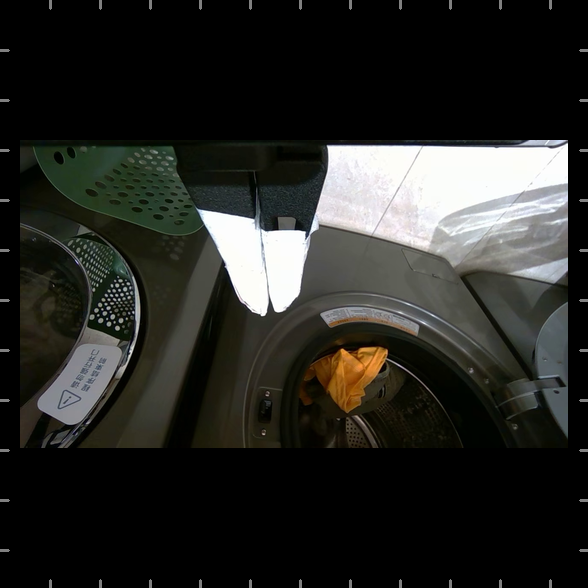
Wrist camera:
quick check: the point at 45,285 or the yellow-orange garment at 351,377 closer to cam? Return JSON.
{"answer": "point at 45,285"}

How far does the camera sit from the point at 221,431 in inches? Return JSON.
{"answer_in": 14.7}

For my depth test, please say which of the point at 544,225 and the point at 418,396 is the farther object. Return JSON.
{"answer": "point at 544,225"}

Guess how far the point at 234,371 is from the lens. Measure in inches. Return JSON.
{"answer_in": 17.4}

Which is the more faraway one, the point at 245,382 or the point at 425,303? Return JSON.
{"answer": "point at 425,303"}

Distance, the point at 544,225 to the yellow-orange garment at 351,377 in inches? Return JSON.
{"answer_in": 30.6}

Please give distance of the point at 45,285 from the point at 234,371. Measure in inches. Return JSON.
{"answer_in": 12.3}

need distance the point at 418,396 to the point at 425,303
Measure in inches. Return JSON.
{"answer_in": 9.4}

